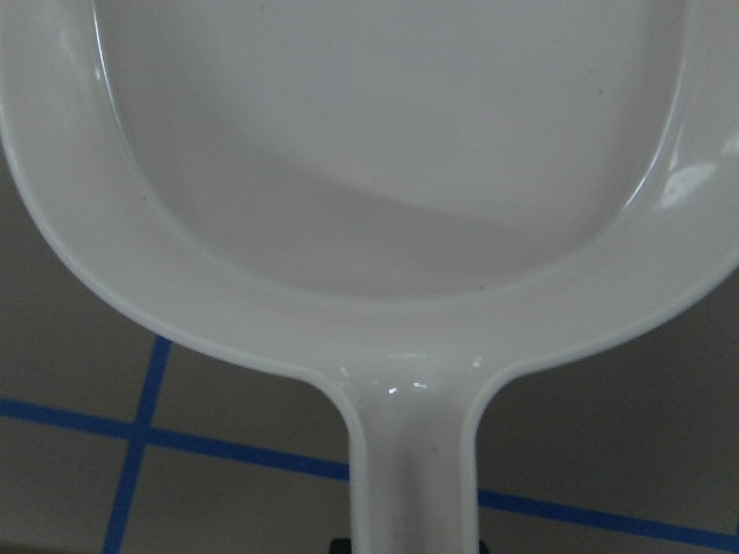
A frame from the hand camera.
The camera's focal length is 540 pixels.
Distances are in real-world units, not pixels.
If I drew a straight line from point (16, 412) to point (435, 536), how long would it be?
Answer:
278 millimetres
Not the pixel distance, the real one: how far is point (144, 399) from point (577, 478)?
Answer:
277 millimetres
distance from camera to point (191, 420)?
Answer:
328 millimetres
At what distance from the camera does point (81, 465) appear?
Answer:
320 millimetres
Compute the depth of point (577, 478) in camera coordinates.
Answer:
346 millimetres
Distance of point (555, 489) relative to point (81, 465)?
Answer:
294 millimetres
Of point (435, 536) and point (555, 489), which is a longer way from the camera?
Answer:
Point (555, 489)
